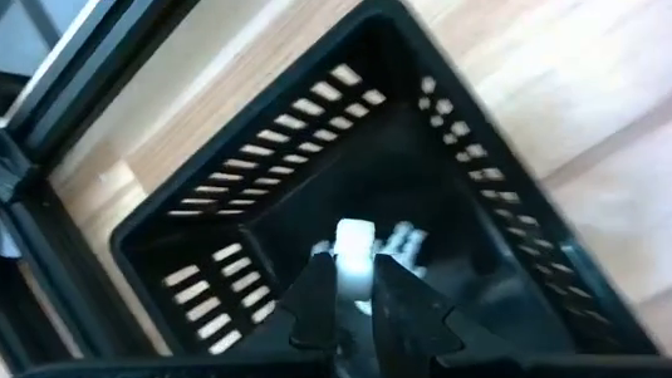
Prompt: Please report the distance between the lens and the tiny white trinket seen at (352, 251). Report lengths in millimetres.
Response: about 107 mm

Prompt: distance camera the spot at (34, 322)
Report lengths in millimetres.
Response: about 203 mm

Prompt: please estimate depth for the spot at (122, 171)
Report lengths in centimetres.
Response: about 18.9 cm

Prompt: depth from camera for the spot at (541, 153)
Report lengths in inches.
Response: about 5.4 in

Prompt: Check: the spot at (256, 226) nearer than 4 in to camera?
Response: no

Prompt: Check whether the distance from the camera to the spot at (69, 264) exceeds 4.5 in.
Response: yes

